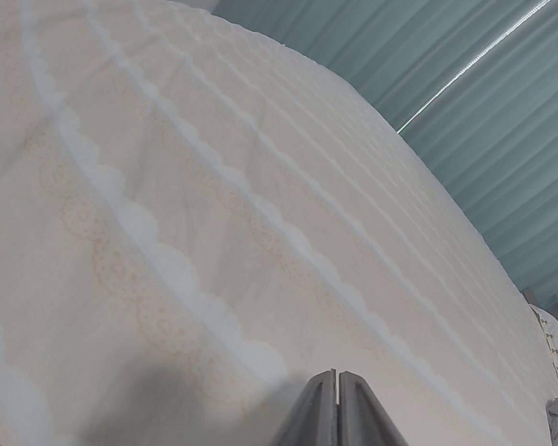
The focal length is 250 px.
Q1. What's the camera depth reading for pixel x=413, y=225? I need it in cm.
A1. 32.2 cm

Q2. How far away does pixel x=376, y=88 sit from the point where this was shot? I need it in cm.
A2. 125.7 cm

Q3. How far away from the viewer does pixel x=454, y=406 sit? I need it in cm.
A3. 13.6 cm

